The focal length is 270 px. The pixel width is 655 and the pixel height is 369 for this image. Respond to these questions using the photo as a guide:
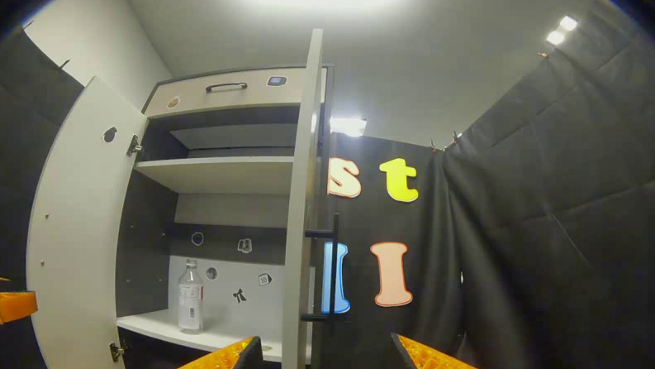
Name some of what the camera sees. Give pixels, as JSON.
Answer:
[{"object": "dark bar handle", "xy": [334, 274]}]

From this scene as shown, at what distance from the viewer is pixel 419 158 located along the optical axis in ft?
4.432

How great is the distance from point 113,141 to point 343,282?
94.5 cm

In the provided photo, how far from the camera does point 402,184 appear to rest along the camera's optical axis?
1.230 metres

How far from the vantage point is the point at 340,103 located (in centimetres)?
249.7

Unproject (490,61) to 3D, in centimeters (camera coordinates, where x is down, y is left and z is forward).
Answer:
(-122.5, -130.9, 164.0)

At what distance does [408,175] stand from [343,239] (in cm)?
51.1

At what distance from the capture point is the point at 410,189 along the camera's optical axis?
1223mm

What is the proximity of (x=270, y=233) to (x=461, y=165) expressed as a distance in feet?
3.096

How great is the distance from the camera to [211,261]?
0.765 meters

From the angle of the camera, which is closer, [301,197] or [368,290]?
[301,197]

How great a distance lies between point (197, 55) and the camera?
1.952 metres

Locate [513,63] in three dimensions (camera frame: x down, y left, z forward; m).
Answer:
(-1.245, -1.515, 1.561)

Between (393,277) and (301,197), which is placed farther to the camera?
(393,277)

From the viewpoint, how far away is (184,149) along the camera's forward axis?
32.01 inches

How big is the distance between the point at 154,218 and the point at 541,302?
124.3 centimetres

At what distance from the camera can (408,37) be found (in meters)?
1.624

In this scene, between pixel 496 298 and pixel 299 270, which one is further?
pixel 496 298
